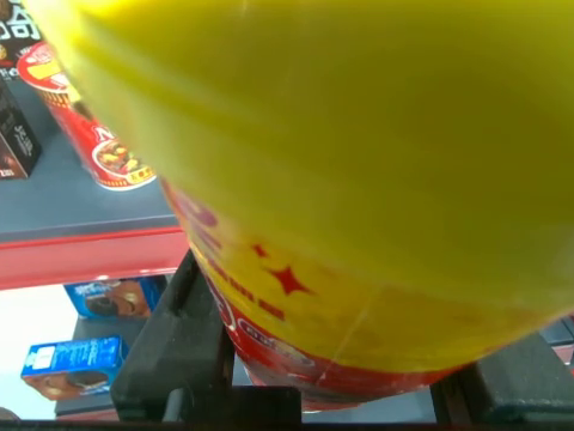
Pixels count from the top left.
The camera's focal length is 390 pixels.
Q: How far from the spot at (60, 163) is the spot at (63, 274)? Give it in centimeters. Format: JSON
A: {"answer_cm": 10.1}
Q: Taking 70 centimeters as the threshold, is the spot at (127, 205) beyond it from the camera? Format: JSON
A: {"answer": false}
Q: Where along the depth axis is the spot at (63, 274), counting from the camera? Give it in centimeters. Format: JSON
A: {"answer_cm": 33.0}
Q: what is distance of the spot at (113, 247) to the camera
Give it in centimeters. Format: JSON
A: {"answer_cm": 32.1}
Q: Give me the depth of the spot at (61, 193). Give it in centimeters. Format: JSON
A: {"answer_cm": 33.2}
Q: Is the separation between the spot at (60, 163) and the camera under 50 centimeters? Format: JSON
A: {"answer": true}
